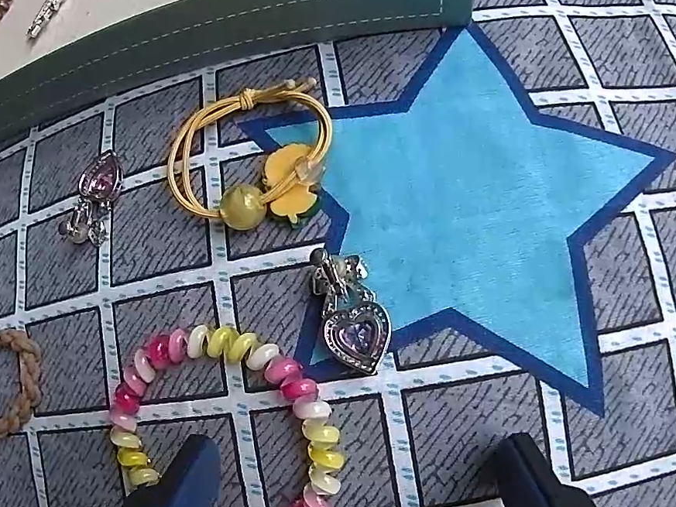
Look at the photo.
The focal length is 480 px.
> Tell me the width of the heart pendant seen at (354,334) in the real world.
0.7 inches
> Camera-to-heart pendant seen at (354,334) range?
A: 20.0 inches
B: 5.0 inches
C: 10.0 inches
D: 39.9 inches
B
